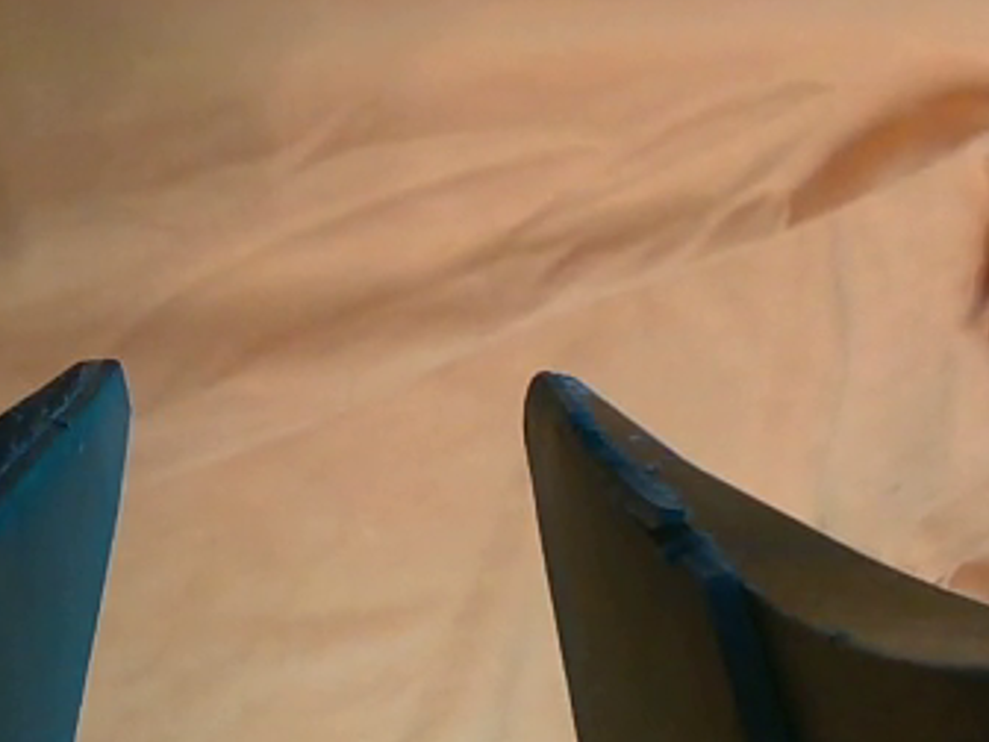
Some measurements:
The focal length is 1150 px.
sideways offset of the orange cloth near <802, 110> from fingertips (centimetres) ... right: 10.6
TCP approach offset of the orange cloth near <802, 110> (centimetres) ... 11.1
